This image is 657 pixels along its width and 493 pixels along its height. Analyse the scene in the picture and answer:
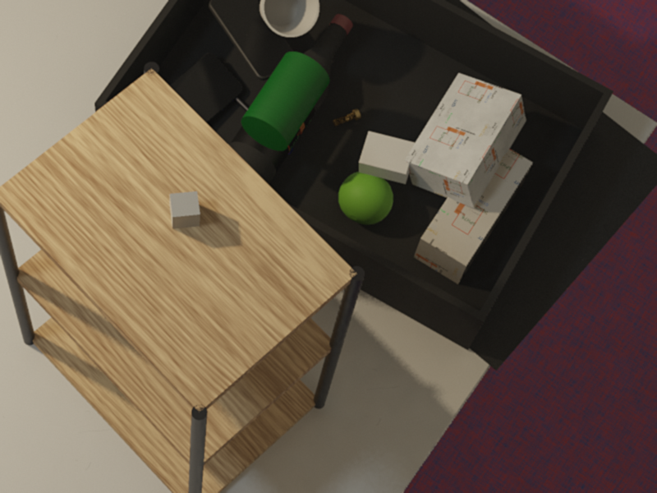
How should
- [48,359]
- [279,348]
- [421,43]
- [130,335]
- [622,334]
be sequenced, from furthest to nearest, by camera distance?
1. [622,334]
2. [421,43]
3. [48,359]
4. [279,348]
5. [130,335]

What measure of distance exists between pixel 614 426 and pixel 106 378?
4.052 feet

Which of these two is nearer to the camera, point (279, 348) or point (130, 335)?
point (130, 335)

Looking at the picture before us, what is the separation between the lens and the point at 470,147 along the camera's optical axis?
7.158ft

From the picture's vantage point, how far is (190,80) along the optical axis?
2290 millimetres

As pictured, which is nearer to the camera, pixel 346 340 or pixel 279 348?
pixel 279 348

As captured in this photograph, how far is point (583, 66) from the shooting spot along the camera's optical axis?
332.0cm

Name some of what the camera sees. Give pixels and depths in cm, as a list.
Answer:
- box (385, 157): 219.9 cm
- mug (285, 101): 212.7 cm

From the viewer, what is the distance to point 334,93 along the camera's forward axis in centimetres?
234.3

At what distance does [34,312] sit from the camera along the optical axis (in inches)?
85.94

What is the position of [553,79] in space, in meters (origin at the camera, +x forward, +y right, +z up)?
(2.286, 0.320, 0.238)

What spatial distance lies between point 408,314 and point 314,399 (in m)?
0.185

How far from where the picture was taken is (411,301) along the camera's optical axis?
2177 mm

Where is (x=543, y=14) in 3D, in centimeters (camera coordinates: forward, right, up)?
(335.9, 44.9, 48.5)

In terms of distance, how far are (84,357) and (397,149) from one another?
1.673 ft

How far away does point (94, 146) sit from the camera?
68.75 inches

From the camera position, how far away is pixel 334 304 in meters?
2.226

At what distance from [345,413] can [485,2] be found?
4.689 ft
